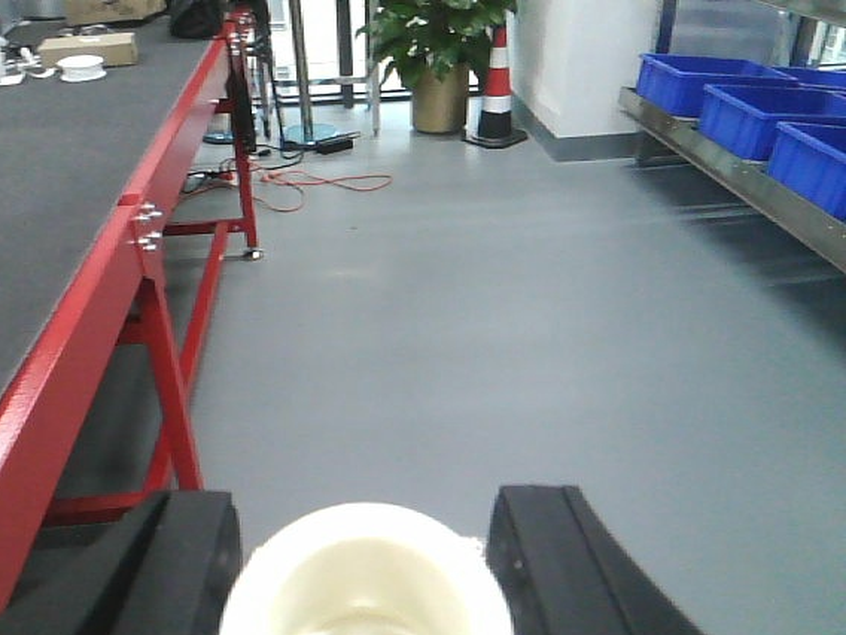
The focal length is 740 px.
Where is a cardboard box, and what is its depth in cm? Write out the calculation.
Pixel: (116, 45)
Endpoints: (39, 51), (136, 49)
Span in pixels = √((136 - 39)² + (51 - 49)²) = 97 px
Physical span ≈ 23.6 cm
Depth = focal length · physical span / span in pixels = 740 · 23.6 / 97 = 180.0 cm
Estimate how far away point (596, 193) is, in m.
2.90
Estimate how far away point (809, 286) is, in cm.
226.1
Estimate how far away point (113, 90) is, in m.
1.70
